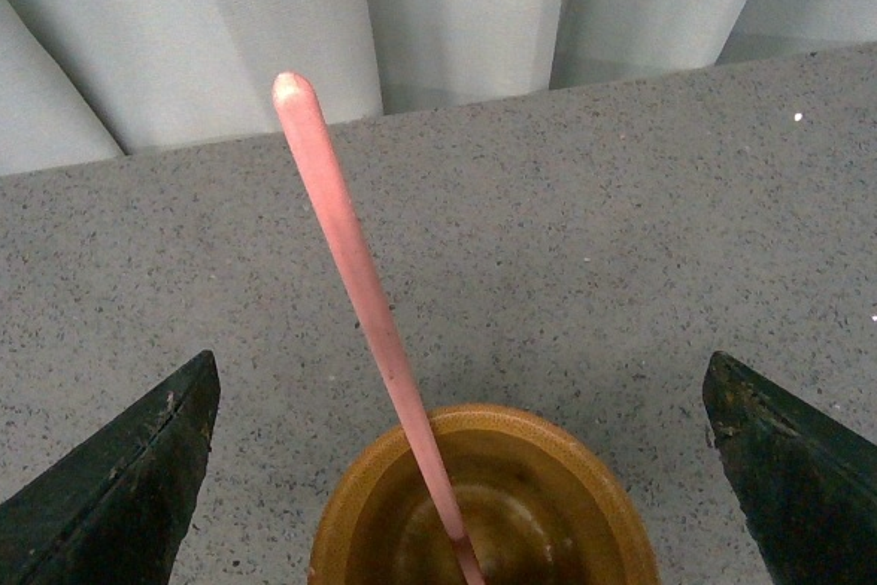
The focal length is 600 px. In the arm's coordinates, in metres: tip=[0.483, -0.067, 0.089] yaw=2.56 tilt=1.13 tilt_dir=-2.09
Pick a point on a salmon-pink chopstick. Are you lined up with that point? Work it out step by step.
Salmon-pink chopstick: at (296, 99)
Going straight down, the gripper lands at: (460, 466)
Offset right in the picture ≈ -0.021 m
Offset up in the picture ≈ 0.034 m
Picture right, in the arm's axes = (cos(yaw), sin(yaw)) = (cos(2.56), sin(2.56)) = (-0.836, 0.549)
Picture up, in the arm's axes = (-sin(yaw), cos(yaw)) = (-0.549, -0.836)
Move = offset right * picture right + offset up * picture up = -0.021 * (-0.836, 0.549) + 0.034 * (-0.549, -0.836) = (-0.001, -0.040) m
Goal = tip + move = (0.483, -0.067) + (-0.001, -0.040) = (0.482, -0.107) m
Distance to move = sqrt((-0.001)^2 + (-0.040)^2) = 0.040 m
Lined up (within 0.02 m)? 0.040 >= 0.02, so no
